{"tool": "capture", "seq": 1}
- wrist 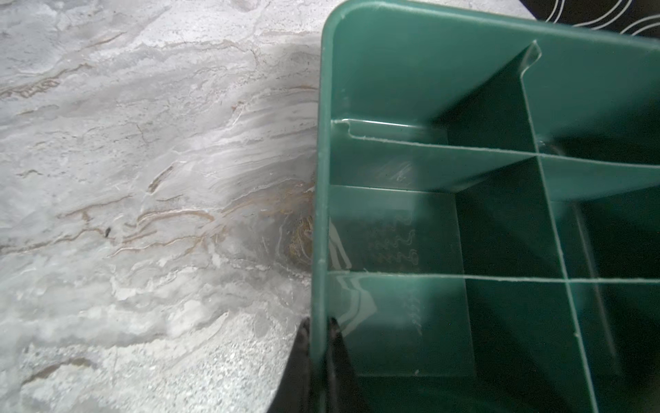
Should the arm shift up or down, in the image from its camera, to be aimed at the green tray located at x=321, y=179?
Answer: Up.
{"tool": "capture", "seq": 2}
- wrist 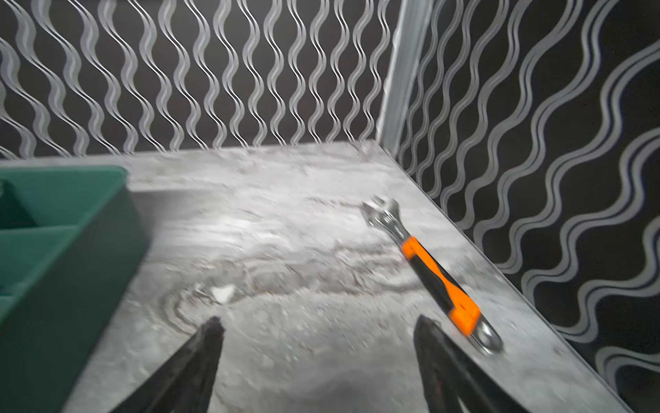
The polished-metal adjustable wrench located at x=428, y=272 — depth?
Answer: 23.0 centimetres.
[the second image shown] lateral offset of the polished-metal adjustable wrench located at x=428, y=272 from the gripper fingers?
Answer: Right 11.2 centimetres.
